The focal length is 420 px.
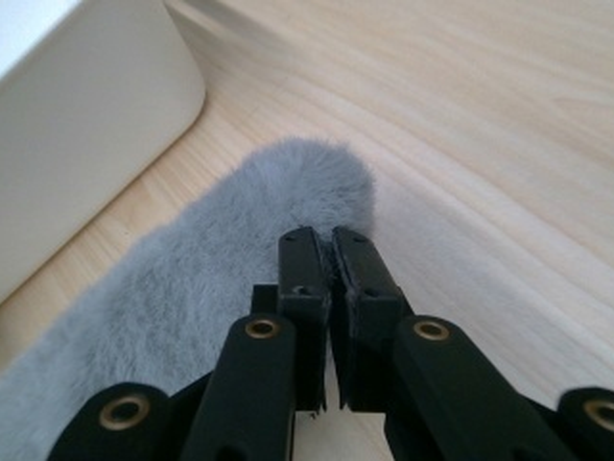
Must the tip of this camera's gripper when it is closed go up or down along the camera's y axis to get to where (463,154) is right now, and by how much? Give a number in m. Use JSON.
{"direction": "up", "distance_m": 0.041}

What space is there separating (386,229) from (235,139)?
102 millimetres

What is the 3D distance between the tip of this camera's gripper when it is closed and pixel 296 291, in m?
0.040

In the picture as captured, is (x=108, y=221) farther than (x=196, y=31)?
No

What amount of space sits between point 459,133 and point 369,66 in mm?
66

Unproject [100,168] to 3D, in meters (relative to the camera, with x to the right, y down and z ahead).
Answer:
(-0.107, -0.032, 0.209)

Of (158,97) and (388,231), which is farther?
(158,97)

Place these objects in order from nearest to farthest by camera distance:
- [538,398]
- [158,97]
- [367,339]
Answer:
1. [367,339]
2. [538,398]
3. [158,97]

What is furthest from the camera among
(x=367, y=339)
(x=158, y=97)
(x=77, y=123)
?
(x=158, y=97)

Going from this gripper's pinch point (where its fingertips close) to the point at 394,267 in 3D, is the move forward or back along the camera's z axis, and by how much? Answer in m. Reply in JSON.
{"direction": "forward", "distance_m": 0.068}

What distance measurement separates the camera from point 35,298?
22.2cm

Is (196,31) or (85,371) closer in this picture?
(85,371)

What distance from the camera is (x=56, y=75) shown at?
0.162 m

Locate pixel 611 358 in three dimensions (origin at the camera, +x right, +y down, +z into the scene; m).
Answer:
(0.104, 0.044, 0.149)

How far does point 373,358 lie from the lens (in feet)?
0.249

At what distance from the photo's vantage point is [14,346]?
8.30 inches

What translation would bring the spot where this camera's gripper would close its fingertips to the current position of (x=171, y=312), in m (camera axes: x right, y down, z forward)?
(-0.049, 0.022, 0.031)

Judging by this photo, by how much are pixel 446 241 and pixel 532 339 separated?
0.048 metres

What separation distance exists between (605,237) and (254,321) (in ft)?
0.517

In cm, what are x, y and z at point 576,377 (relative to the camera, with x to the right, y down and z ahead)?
(9.2, 5.0, 14.8)

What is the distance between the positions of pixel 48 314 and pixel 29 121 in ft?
0.343

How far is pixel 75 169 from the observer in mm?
198

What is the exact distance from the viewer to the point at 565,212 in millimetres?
173

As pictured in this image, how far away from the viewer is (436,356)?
0.204 feet

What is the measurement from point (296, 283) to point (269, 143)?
0.532ft

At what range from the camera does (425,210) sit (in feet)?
0.616

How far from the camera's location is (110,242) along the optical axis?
0.737 ft
